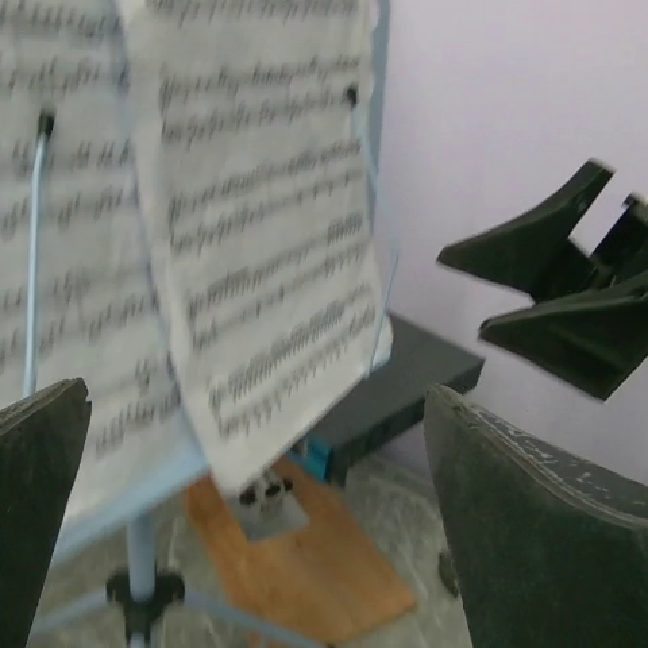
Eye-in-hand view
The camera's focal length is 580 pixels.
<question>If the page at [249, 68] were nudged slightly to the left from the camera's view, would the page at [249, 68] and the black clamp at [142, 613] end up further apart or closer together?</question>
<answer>Closer together</answer>
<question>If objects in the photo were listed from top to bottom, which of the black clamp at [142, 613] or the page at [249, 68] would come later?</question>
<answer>The black clamp</answer>
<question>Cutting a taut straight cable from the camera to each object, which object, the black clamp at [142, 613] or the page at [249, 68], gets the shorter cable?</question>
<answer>The page</answer>
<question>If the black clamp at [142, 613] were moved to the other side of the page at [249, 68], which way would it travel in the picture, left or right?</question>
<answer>Right</answer>
